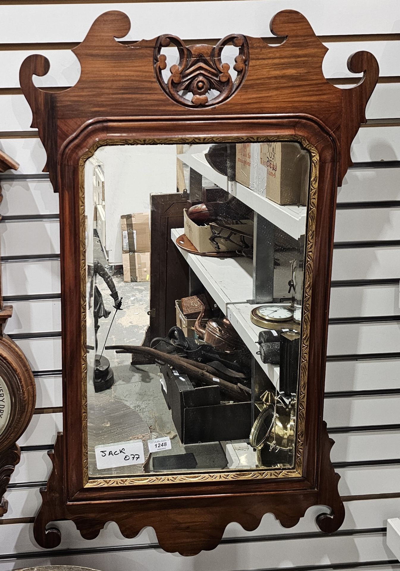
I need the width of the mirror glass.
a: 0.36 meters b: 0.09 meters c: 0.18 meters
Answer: a
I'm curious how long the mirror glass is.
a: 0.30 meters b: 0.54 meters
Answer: b
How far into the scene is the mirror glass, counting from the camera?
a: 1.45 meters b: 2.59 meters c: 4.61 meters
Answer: a
